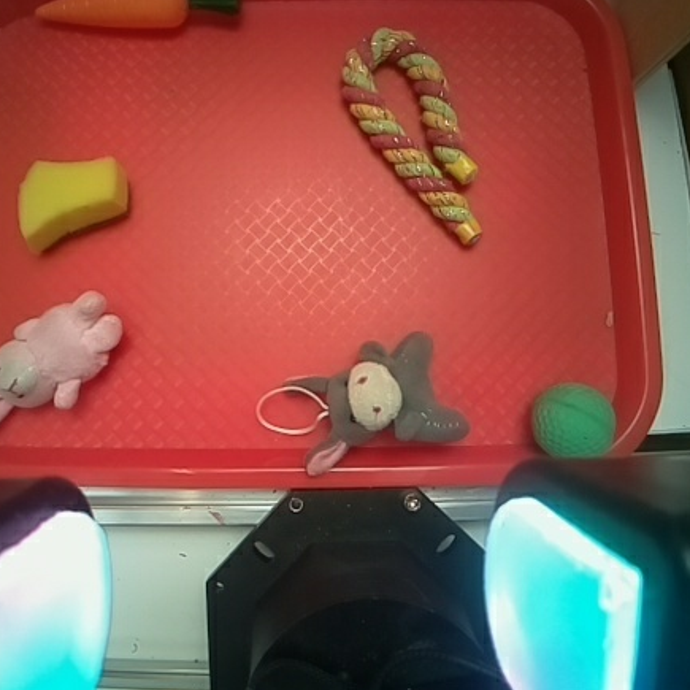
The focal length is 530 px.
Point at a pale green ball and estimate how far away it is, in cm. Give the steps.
Pixel: (575, 419)
Endpoints: (532, 420), (616, 420)
Size in the image = 616 − 532 = 84 px
Real size ≈ 4.5 cm
Depth = focal length × real size / size in the image = 530 × 4.5 / 84 = 28.4 cm
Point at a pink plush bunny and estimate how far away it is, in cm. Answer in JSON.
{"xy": [40, 362], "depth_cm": 29.1}
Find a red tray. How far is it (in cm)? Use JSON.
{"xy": [275, 253], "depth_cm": 31.9}
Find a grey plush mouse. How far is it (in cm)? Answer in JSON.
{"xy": [378, 395], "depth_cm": 27.3}
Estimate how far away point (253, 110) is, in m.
0.328
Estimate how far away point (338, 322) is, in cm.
31.4
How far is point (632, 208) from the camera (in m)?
0.301
